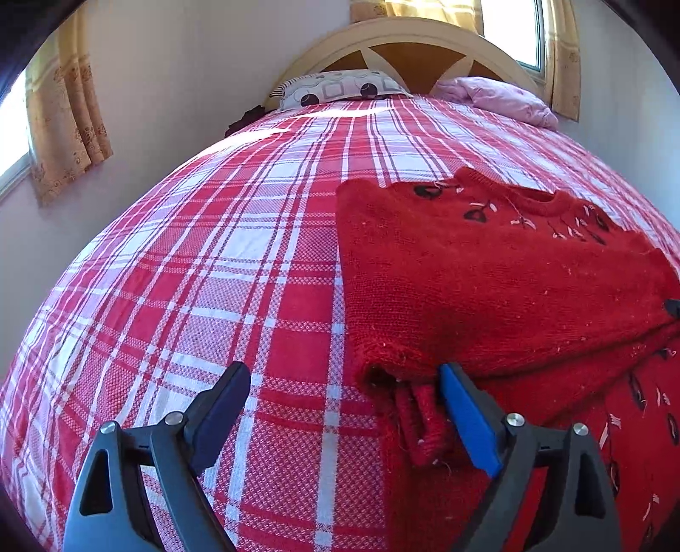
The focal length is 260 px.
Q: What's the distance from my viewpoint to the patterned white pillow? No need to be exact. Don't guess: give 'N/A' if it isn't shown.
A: Close to 89 centimeters.
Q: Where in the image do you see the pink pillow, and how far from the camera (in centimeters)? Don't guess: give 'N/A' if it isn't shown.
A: (497, 98), 76 centimeters
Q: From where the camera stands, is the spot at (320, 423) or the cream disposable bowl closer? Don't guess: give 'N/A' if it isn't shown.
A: N/A
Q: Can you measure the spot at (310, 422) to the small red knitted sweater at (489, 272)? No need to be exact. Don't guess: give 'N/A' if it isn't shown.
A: My estimate is 13 centimeters.
